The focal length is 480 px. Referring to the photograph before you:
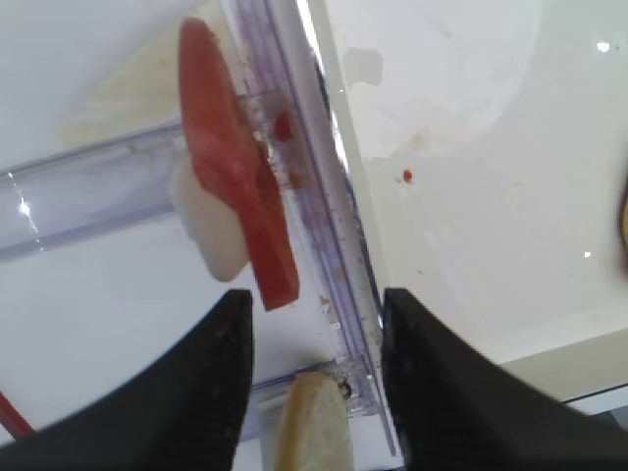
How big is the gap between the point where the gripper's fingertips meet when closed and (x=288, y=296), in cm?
2.6

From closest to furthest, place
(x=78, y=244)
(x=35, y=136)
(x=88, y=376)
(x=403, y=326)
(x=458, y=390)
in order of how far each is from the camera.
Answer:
1. (x=458, y=390)
2. (x=403, y=326)
3. (x=35, y=136)
4. (x=78, y=244)
5. (x=88, y=376)

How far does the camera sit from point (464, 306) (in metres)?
0.23

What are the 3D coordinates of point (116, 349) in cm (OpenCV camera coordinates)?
(-9.1, 6.3, 22.2)

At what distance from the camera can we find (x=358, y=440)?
27.4 centimetres

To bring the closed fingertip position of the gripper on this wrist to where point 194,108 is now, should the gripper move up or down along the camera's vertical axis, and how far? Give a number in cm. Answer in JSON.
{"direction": "up", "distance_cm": 5.4}

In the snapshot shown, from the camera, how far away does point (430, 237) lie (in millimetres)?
212

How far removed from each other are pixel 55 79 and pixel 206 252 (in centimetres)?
8.6

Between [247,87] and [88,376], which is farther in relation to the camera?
[88,376]

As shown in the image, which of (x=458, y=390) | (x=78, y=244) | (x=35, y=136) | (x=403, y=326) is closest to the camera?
(x=458, y=390)

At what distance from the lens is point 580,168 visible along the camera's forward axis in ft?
0.67

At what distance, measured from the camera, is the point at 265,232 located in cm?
13.3

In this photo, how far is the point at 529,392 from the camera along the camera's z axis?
7.2 centimetres

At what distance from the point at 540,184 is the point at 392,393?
13.5cm

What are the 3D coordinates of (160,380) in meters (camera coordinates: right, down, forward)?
(-0.024, 0.027, 0.077)

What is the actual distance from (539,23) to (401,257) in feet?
0.35

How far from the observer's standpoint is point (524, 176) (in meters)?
0.20

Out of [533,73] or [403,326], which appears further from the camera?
[533,73]

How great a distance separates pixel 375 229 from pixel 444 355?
0.12 m

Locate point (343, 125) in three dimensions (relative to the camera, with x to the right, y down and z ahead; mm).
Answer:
(11, -33, 183)

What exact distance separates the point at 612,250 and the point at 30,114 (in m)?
0.25

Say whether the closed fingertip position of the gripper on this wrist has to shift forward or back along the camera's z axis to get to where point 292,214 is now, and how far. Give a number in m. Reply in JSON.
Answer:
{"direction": "forward", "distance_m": 0.079}

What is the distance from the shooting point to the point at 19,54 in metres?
0.16

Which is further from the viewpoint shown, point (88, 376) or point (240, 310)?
point (88, 376)

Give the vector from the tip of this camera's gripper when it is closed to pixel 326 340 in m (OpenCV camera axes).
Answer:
(0.004, 0.035, 0.115)

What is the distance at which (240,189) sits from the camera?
12.6 cm

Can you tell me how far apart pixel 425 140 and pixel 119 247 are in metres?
0.13
